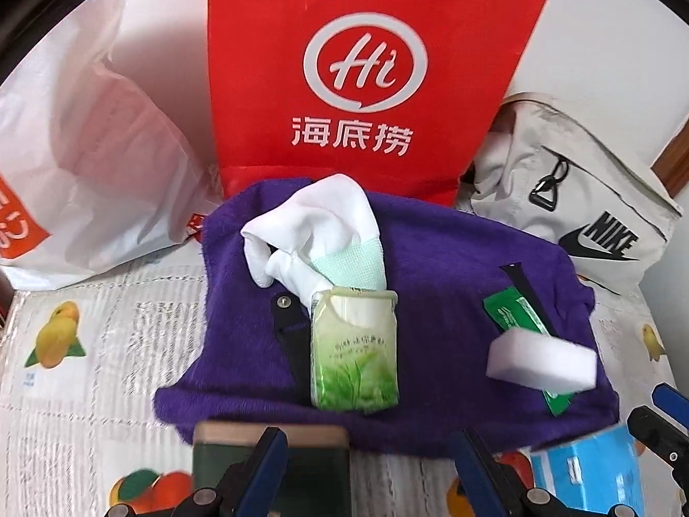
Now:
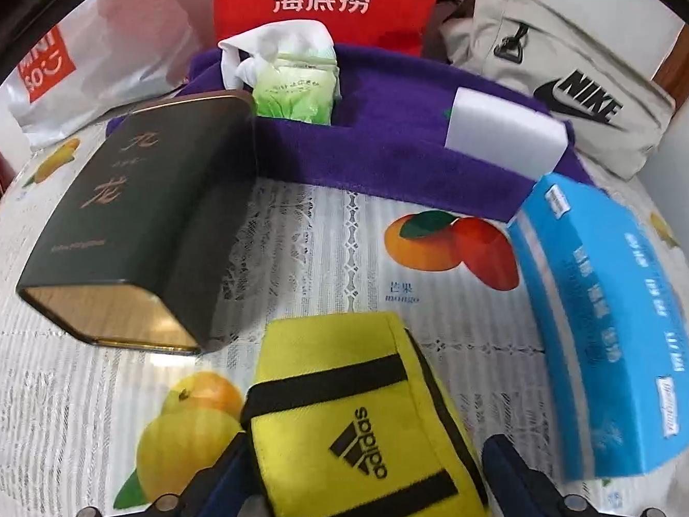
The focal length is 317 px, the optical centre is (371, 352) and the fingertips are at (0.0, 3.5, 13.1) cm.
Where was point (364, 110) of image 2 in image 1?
[411, 318]
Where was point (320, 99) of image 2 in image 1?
[388, 365]
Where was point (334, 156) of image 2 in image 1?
[406, 438]
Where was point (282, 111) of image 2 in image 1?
[351, 381]
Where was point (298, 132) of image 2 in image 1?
[378, 429]
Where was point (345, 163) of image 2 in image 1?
[414, 442]
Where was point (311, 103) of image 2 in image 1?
[379, 373]
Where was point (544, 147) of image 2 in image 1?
[574, 384]
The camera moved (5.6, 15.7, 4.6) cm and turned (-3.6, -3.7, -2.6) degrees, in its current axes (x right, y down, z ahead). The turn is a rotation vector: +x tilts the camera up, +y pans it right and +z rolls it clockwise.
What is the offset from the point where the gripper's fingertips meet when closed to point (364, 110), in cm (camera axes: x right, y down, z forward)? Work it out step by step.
Same point in image 1: (411, 318)
Lens distortion: too large to triangulate
Depth by eye ~ 20.3 cm
Right of the camera ~ -0.6 cm
Down from the camera ~ -19.8 cm
From the fingertips = (right, down, depth) - fingertips = (-0.6, -19.8, 20.3) - (0.0, 3.5, 13.1) = (-0.6, -23.3, 7.2) cm
If I closed now, would that point be between the fingertips? no
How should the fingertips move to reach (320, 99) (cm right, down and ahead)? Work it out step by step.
Same point in image 1: (388, 365)
Lens distortion: too large to triangulate
Depth by eye ~ 15.3 cm
Right of the camera ~ -3.2 cm
Down from the camera ~ -16.2 cm
From the fingertips = (right, down, depth) - fingertips = (-3.2, -16.2, 15.3) - (0.0, 3.5, 13.1) = (-3.2, -19.7, 2.2) cm
If I closed now, would that point be between the fingertips? no
